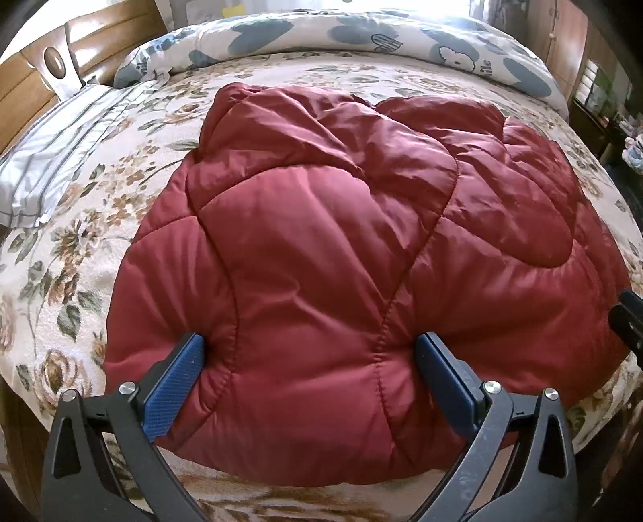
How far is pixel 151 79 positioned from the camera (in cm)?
59.8

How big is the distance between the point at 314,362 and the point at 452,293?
69 mm

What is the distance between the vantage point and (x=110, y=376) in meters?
0.092

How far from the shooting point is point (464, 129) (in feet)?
0.516

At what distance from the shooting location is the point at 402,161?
0.430ft

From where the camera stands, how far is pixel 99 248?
9.28 inches

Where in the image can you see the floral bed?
(72,240)

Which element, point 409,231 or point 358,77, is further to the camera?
point 358,77

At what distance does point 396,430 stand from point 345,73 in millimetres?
649

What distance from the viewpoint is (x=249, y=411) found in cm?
8.7

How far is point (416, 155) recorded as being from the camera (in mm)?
132

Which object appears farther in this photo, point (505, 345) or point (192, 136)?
point (192, 136)

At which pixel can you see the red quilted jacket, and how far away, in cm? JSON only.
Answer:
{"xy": [342, 249], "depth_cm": 10.7}

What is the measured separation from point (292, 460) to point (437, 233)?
124 mm

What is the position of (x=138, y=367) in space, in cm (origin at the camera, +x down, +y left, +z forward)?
(5.3, 8.7, 9.5)

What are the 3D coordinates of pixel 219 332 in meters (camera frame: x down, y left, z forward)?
(0.032, 0.041, 0.106)

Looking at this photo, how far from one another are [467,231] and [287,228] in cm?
9.0

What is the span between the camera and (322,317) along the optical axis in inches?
3.95

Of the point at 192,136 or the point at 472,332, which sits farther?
the point at 192,136
